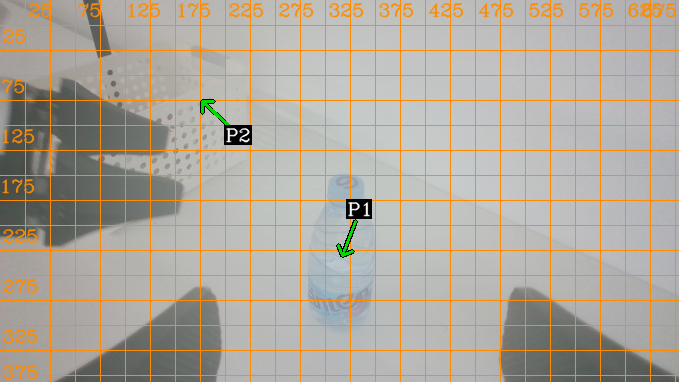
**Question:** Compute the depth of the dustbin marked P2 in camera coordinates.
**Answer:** 61.3 centimetres.

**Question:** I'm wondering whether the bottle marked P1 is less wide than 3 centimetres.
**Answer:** Nope.

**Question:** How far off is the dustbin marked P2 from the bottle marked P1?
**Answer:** 31.4 centimetres.

